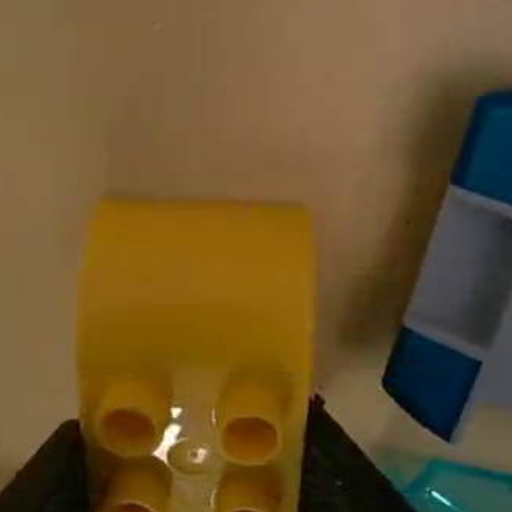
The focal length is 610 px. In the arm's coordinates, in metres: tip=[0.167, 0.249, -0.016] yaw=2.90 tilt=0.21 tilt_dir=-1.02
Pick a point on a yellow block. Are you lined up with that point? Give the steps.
Yellow block: at (196, 284)
Where the gripper would land: (193, 446)
Error right in the image ≈ 0.001 m
Error up in the image ≈ 0.029 m
Image right, in the arm's axes = (cos(yaw), sin(yaw)) = (cos(2.90), sin(2.90)) = (-0.971, 0.239)
Image up, in the arm's axes = (-sin(yaw), cos(yaw)) = (-0.239, -0.971)
Move = error right × image right + error up × image up = 0.001 × (-0.971, 0.239) + 0.029 × (-0.239, -0.971) = (-0.008, -0.028) m
Goal = tip + move = (0.167, 0.249) + (-0.008, -0.028) = (0.159, 0.221) m
Length of the move = √((-0.008)² + (-0.028)²) = 0.029 m
Lined up (within 0.02 m)? 0.029 ≥ 0.02, so no
